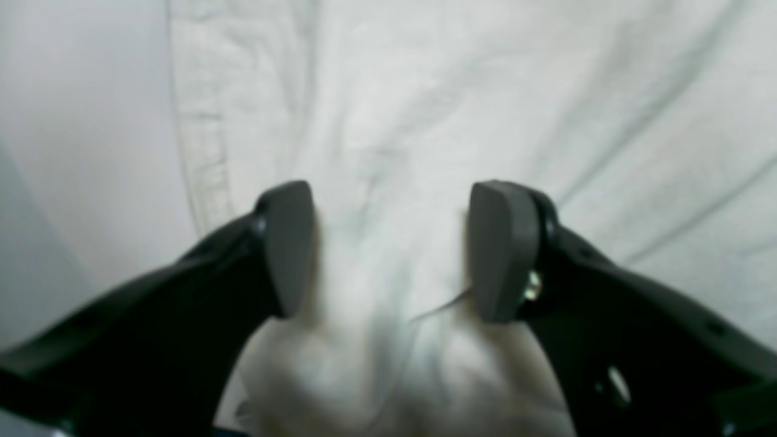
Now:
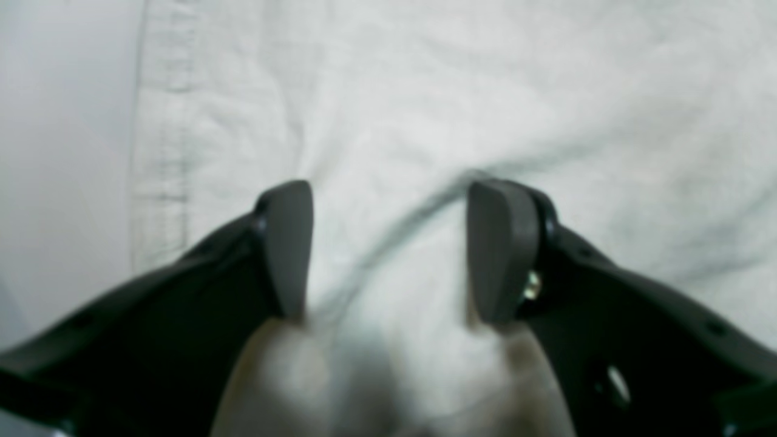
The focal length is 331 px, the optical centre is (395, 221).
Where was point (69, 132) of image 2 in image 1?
[128, 116]
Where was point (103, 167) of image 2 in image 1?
[155, 144]
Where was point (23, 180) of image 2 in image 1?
[93, 157]
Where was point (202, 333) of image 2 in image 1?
on the gripper
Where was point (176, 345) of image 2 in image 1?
on the gripper
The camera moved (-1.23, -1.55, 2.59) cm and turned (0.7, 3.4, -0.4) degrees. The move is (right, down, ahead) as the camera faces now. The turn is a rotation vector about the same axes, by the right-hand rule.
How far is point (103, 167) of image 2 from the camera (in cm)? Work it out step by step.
Same point in image 1: (155, 144)
Lens distortion: small
Corrected for the turn = (155, 144) rotated by (-0.7, -3.4, 0.4) degrees = (125, 143)
Disparity in y = 143 - 167 = -24 px
Pixels from centre = 143 - 221 = -78 px
Depth = (focal length * move down - pixels from centre * move ahead) / disparity = (331 * (-1.55) - (-78) * 2.59) / (-24) = (-513.05 - (-202.02)) / (-24) = -311.03 / (-24) = 13.0 cm
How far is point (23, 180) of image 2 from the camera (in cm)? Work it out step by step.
Same point in image 1: (93, 157)
Lens distortion: too large to triangulate
Estimated depth ≈ 13.2 cm
